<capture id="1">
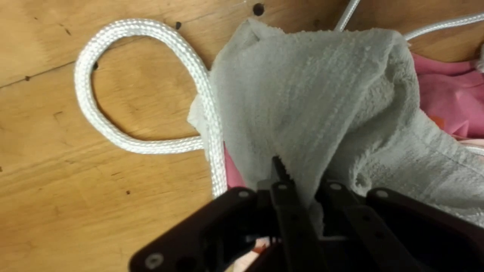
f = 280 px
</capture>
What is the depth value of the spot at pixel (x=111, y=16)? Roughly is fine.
246 mm.
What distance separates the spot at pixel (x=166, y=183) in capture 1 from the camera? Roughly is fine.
295 mm.
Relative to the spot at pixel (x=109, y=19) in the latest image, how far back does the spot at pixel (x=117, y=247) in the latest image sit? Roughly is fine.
81 mm.
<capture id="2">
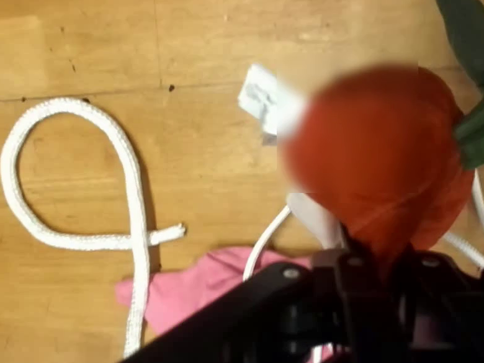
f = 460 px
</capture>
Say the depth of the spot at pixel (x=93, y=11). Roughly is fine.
432 mm.
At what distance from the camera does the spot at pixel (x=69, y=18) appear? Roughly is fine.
442 mm.
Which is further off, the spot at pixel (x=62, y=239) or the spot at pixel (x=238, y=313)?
The spot at pixel (x=62, y=239).
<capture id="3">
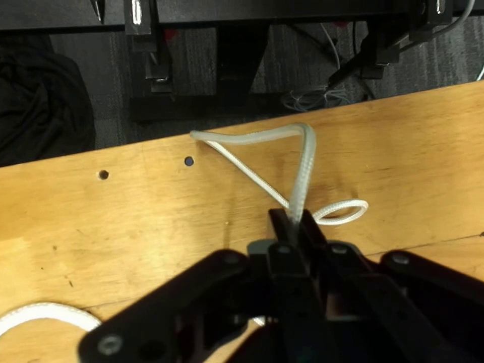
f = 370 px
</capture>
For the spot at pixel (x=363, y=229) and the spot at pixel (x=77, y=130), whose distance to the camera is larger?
The spot at pixel (x=77, y=130).
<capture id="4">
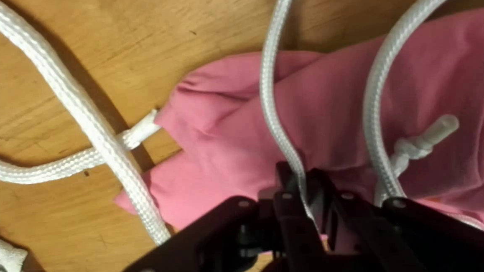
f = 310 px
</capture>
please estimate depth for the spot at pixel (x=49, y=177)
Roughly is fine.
244 mm.
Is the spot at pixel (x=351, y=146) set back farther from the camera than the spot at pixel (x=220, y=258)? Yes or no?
Yes.
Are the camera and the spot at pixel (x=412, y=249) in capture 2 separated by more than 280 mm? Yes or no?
No.
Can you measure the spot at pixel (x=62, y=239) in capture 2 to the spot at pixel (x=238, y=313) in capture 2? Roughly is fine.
409 mm.
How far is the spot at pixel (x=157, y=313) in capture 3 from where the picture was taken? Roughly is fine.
93 mm.
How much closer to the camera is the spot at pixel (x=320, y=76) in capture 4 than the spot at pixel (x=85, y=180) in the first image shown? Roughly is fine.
155 mm.
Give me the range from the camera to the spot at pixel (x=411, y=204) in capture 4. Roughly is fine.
119 mm.
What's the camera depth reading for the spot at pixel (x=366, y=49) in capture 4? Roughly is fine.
140 mm.
